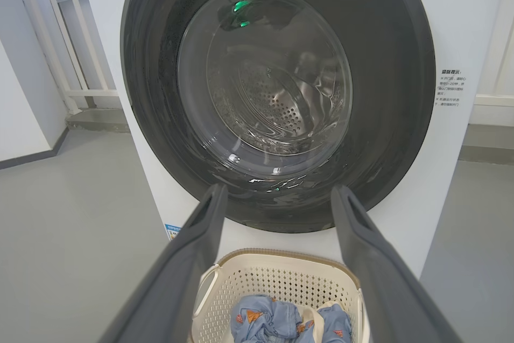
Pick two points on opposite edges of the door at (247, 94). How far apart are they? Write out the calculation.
Physical size ≈ 45.0 cm
Edges: (128, 94), (433, 94)
Size in the image = 433 - 128 = 305 px
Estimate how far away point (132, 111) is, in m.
0.50
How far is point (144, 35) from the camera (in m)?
0.40
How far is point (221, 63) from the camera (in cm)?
44.1
